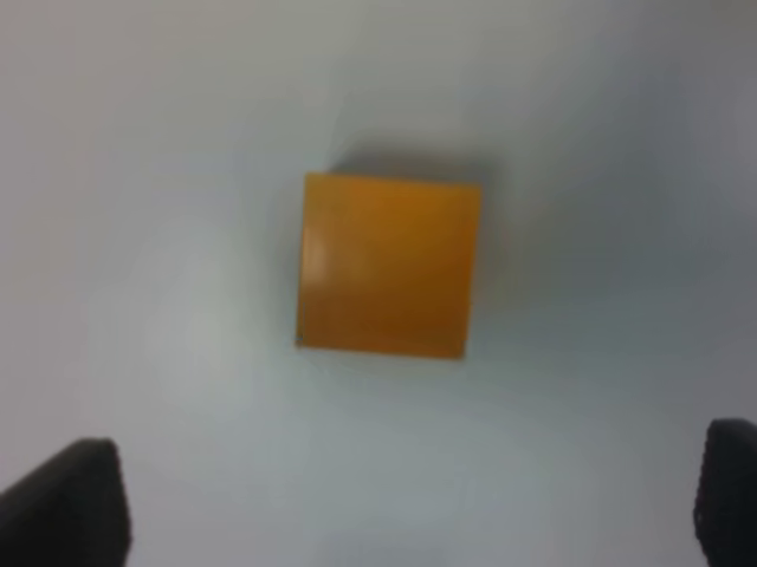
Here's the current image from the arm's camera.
Operator: How far ahead, along the approach direction, is the orange cube from the gripper fingers in mm? Don't use digits.
Robot: fifty millimetres
Operator: Is the gripper's aim off the orange cube by no more than 30 millimetres?
Robot: yes
